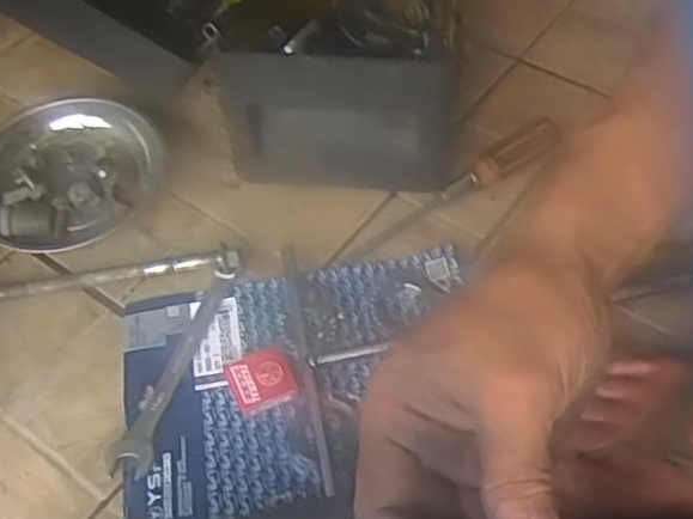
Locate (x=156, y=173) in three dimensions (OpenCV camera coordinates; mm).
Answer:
(-149, -67, 610)

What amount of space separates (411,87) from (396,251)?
4.70 inches

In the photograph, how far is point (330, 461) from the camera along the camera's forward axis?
18.70 inches

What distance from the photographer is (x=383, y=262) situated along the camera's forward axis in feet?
1.859

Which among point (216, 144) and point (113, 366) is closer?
point (113, 366)

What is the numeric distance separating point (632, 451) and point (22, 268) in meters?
0.439

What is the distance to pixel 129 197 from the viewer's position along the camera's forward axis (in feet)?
1.942

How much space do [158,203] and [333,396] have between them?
216 millimetres

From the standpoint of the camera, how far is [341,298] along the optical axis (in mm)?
551

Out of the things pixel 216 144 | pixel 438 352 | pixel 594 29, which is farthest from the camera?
pixel 594 29

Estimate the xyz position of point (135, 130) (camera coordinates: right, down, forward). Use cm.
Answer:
(-16.6, -10.2, 61.6)

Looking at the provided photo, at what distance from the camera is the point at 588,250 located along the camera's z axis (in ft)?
0.950

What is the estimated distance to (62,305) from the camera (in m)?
0.550

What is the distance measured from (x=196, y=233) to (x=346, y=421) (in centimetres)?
19.8

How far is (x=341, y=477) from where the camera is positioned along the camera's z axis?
468 mm

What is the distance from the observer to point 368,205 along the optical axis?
0.608 meters

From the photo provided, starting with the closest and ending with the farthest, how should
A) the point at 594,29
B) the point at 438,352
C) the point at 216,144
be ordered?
the point at 438,352 < the point at 216,144 < the point at 594,29

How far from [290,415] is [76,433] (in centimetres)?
13.6

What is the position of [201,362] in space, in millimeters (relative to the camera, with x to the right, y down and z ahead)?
(-97, 69, 520)

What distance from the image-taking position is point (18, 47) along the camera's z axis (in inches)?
28.62

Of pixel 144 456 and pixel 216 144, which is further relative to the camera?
pixel 216 144

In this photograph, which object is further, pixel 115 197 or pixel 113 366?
pixel 115 197

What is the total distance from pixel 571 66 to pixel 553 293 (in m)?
0.487
